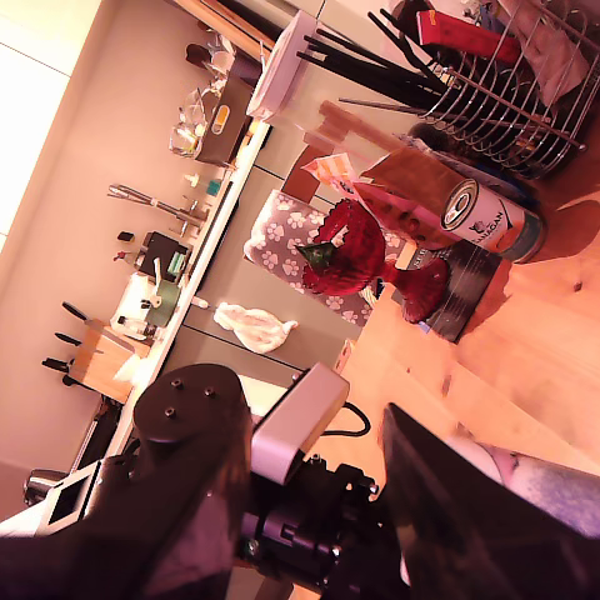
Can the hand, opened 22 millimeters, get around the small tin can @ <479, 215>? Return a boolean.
false
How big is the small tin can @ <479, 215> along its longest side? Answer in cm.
close to 9.7 centimeters
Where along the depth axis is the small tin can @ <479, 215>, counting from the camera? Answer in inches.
That's 21.1 inches.
